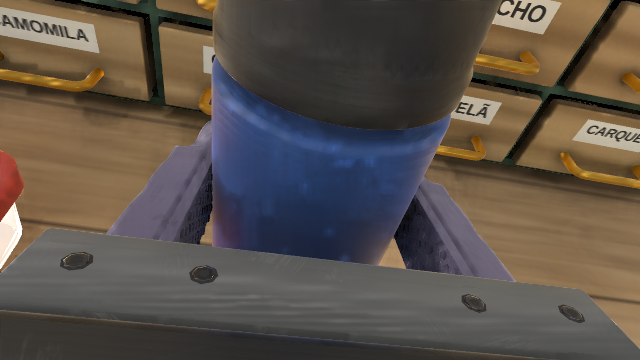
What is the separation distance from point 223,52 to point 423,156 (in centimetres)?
6.0

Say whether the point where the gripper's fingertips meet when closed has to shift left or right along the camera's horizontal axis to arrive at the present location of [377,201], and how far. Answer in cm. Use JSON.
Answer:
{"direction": "right", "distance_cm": 2.3}

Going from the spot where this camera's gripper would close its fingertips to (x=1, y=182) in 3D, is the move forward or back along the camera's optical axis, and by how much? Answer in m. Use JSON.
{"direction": "forward", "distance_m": 0.071}

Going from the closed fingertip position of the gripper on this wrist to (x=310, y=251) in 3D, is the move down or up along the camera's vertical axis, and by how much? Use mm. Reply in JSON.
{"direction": "down", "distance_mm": 33}

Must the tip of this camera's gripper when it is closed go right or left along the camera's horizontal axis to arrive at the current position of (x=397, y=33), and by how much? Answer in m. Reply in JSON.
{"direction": "right", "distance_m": 0.022}

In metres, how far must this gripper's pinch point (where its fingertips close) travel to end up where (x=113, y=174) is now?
0.266

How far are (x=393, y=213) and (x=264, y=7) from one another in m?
0.071

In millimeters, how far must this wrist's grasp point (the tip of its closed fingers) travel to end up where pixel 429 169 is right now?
318

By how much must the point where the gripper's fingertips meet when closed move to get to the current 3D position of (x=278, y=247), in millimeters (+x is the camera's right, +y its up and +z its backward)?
(-7, -32, 63)

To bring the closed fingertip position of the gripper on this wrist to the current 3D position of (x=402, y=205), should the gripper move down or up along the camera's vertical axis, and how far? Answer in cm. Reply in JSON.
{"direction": "down", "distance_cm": 1.9}

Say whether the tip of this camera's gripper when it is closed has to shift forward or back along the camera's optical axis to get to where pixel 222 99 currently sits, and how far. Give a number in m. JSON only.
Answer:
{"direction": "back", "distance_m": 0.082}

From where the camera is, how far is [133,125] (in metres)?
0.425

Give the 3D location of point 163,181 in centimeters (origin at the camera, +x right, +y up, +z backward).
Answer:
(-4.6, 0.0, -11.4)

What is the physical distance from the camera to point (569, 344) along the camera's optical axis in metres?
0.068

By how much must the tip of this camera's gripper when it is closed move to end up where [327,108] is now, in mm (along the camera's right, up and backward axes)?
(8, 5, 99)

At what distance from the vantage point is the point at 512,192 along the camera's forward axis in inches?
18.49

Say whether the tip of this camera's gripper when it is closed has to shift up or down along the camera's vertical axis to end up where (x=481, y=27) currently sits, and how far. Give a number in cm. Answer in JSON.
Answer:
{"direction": "up", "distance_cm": 2.3}

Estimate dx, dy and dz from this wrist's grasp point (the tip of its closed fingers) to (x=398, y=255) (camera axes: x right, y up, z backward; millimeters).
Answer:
(80, -82, -179)

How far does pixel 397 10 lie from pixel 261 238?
0.078m

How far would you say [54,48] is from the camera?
396mm
